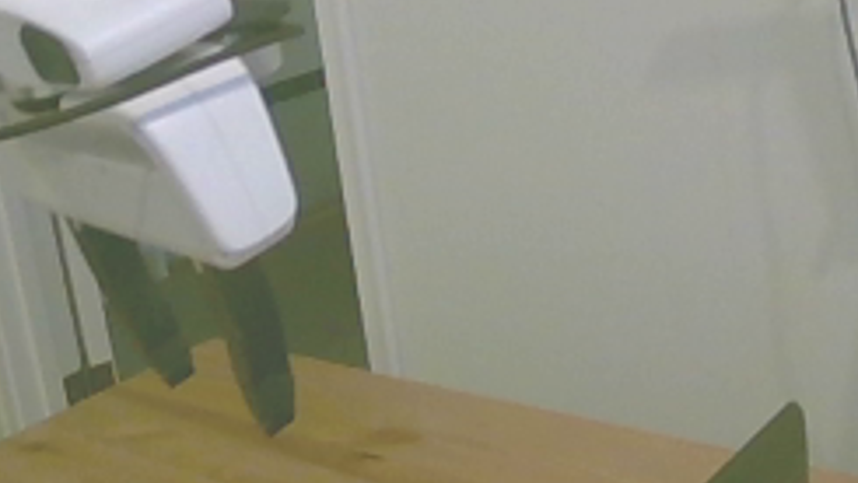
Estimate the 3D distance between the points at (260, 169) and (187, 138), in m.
0.031
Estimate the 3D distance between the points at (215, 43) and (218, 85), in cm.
1.9
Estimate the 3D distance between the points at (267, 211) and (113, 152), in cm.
7.5
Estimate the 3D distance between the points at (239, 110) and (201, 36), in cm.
3.0
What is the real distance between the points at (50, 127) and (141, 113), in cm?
11.6
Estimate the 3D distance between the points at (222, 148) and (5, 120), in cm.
17.0
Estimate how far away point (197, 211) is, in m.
0.505
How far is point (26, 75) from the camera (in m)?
0.513
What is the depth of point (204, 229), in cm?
50.8
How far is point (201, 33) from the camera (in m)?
0.498
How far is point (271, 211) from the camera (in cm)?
50.9
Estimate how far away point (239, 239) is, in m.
0.504
